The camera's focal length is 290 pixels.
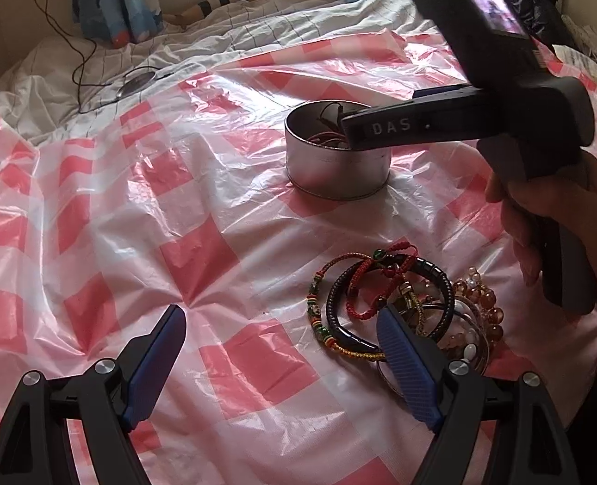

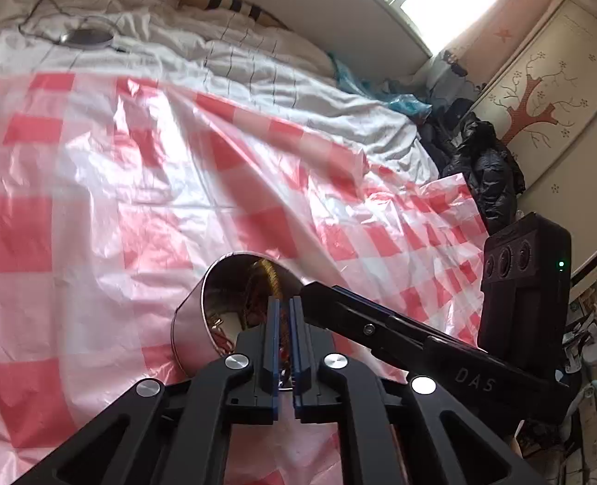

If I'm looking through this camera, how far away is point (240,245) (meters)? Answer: 0.261
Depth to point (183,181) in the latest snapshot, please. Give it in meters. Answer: 0.254
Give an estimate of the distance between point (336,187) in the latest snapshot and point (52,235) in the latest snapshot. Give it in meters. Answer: 0.398
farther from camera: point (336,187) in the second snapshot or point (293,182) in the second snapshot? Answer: point (336,187) in the second snapshot
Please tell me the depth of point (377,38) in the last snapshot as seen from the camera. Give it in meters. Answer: 0.952
